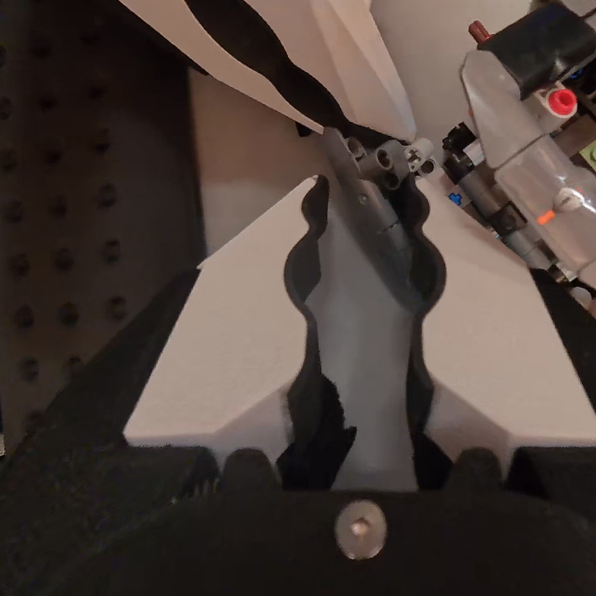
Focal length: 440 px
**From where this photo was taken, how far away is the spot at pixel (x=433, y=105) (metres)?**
0.153 m

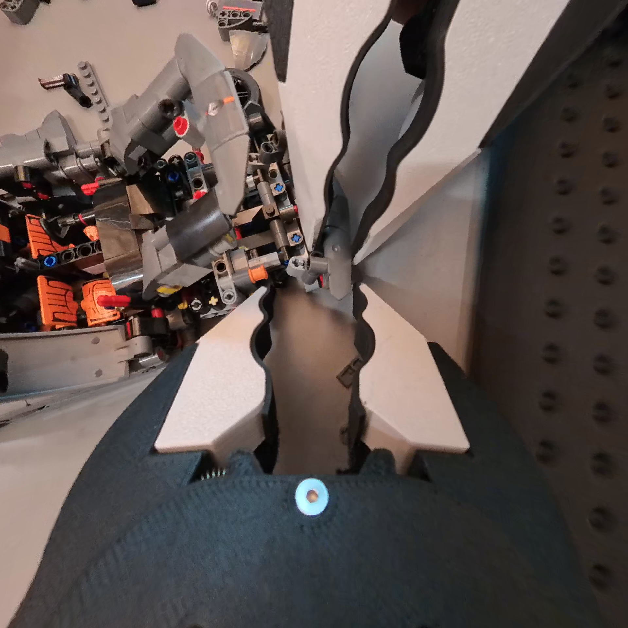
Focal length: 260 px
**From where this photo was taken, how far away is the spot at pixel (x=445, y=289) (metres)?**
0.151 m

